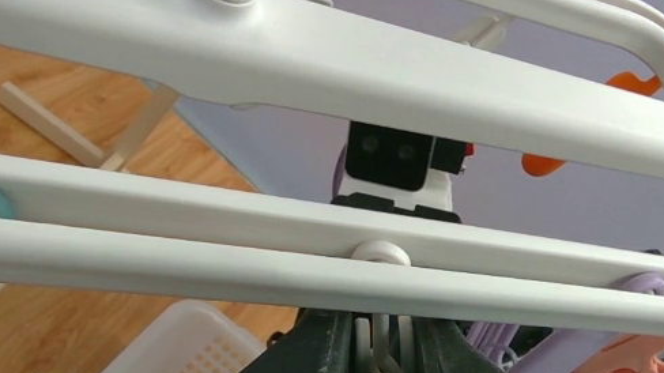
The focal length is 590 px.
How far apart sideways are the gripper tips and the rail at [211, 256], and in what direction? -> 1.1in to the left
